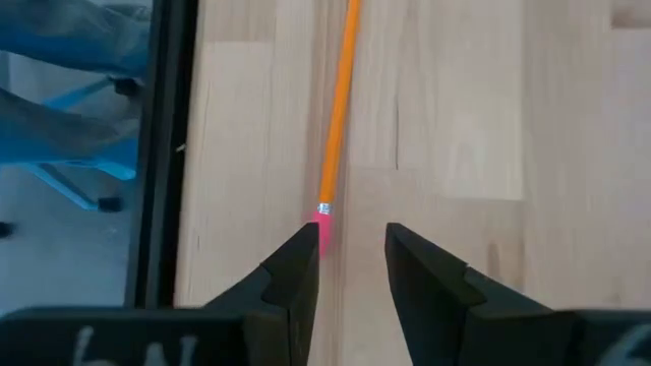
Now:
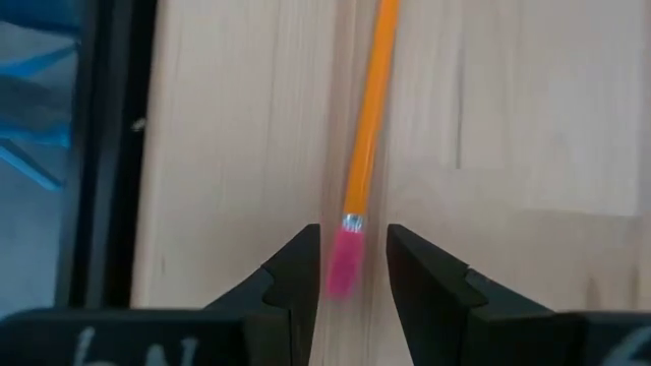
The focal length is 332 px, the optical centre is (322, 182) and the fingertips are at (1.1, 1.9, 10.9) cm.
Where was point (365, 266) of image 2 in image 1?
[334, 240]
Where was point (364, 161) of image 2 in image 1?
[332, 160]
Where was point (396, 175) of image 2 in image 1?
[354, 176]
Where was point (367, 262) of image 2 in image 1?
[335, 237]
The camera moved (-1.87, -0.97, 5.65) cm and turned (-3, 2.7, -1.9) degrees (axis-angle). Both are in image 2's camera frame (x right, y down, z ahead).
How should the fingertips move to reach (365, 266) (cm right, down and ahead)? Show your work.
In image 1: (334, 240)
Lens distortion: small
Without the rotation = (334, 240) rotated by (3, -2.7, 1.9) degrees = (317, 222)
Shift in x = 317 - 365 = -48 px
Pixels from centre = 317 - 322 = -5 px
Depth = (focal length * move right - pixels from centre * move ahead) / shift = (332 * (-1.87) - (-5) * 5.65) / (-48) = (-620.84 - (-28.25)) / (-48) = -592.59 / (-48) = 12.3 cm
Right of the camera = (x - centre x) * depth / focal length = (365 - 322) * 12.3 / 332 = 1.6 cm
Down from the camera = (y - centre y) * depth / focal length = (266 - 182) * 12.3 / 332 = 3.1 cm
From the fingertips = (right, down, depth) - fingertips = (1.6, 3.1, 12.3) - (1.1, 1.9, 10.9) = (0.5, 1.2, 1.4) cm
Between the fingers? maybe
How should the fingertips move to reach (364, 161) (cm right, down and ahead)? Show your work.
In image 1: (332, 160)
Lens distortion: small
Without the rotation = (332, 160) rotated by (3, -2.7, 1.9) degrees = (317, 143)
Shift in x = 317 - 364 = -47 px
Pixels from centre = 317 - 322 = -5 px
Depth = (focal length * move right - pixels from centre * move ahead) / shift = (332 * (-1.87) - (-5) * 5.65) / (-47) = (-620.84 - (-28.25)) / (-47) = -592.59 / (-47) = 12.6 cm
Right of the camera = (x - centre x) * depth / focal length = (364 - 322) * 12.6 / 332 = 1.6 cm
Down from the camera = (y - centre y) * depth / focal length = (161 - 182) * 12.6 / 332 = -0.8 cm
From the fingertips = (right, down, depth) - fingertips = (1.6, -0.8, 12.6) - (1.1, 1.9, 10.9) = (0.5, -2.7, 1.7) cm
Between the fingers? no
